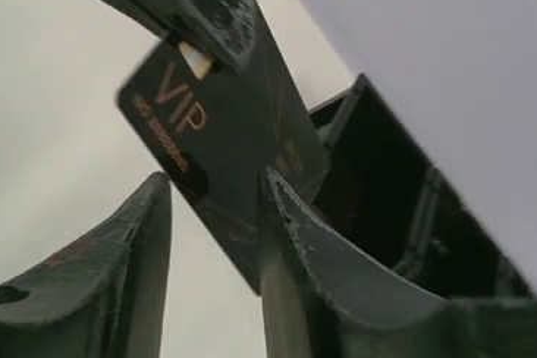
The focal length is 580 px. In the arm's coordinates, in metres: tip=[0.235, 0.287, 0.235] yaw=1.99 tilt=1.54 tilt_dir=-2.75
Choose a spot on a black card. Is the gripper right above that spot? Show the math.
Black card: at (214, 128)
Spot straight below the gripper: (213, 183)
Error right in the image ≈ -0.006 m
Error up in the image ≈ 0.011 m
Image right, in the arm's axes = (cos(yaw), sin(yaw)) = (cos(1.99), sin(1.99)) = (-0.407, 0.913)
Image up, in the arm's axes = (-sin(yaw), cos(yaw)) = (-0.913, -0.407)
Move = error right * image right + error up * image up = -0.006 * (-0.407, 0.913) + 0.011 * (-0.913, -0.407) = (-0.008, -0.010) m
Goal = tip + move = (0.235, 0.287) + (-0.008, -0.010) = (0.227, 0.277) m
Distance to move = sqrt((-0.008)^2 + (-0.010)^2) = 0.013 m
Lined up (within 0.02 m)? 0.013 < 0.02, so yes
